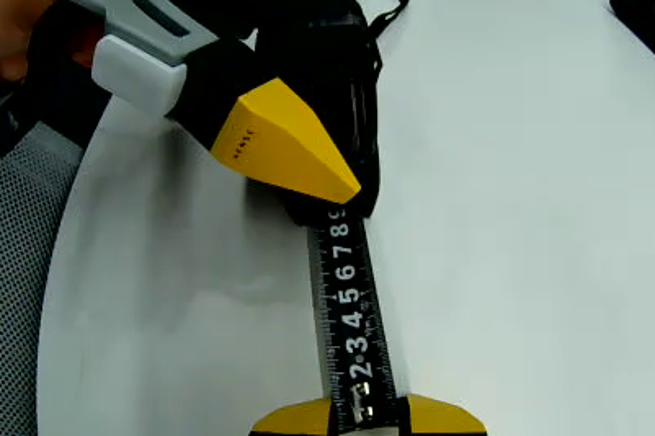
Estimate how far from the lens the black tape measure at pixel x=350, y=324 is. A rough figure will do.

12 centimeters from the camera.

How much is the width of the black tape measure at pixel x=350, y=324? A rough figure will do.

Just about 2 centimeters.

